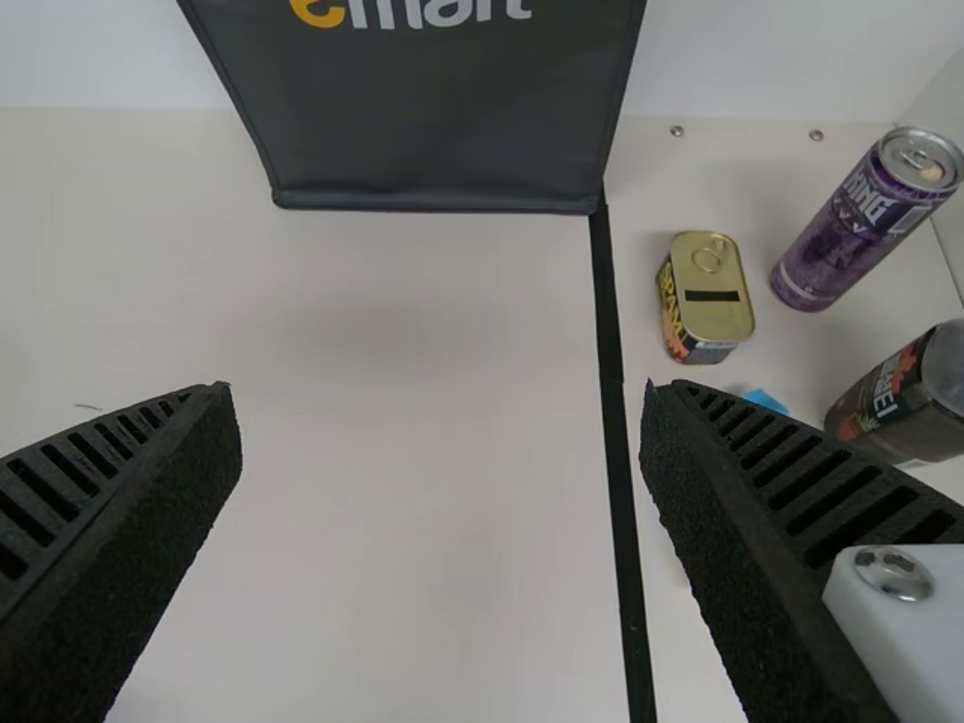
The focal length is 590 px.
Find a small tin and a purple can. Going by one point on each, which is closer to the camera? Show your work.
Small tin: at (708, 309), depth ≈ 45.2 cm
Purple can: at (912, 169), depth ≈ 37.8 cm
Depths: 37.8 < 45.2
Answer: purple can
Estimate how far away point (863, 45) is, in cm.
53.1
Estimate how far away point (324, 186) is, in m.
0.523
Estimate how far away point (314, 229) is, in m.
0.533
